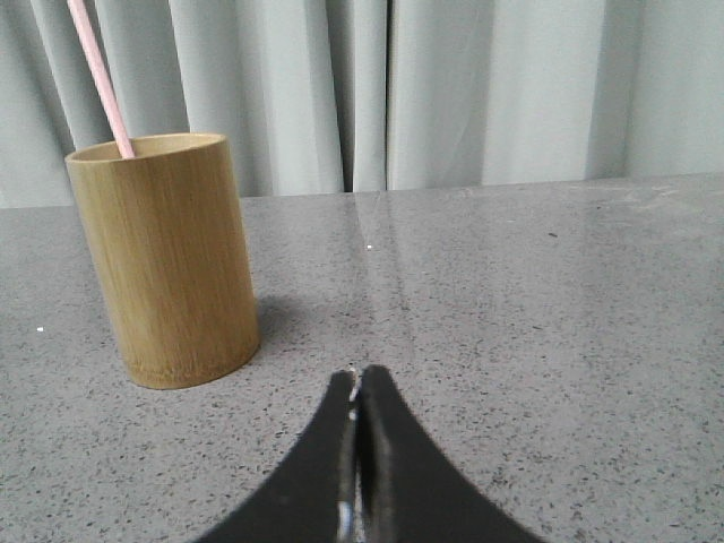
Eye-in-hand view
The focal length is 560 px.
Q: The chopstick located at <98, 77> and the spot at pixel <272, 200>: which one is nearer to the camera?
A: The chopstick located at <98, 77>.
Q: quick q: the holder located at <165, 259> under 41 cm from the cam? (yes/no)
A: yes
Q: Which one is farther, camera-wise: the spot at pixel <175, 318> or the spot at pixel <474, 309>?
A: The farther one is the spot at pixel <474, 309>.
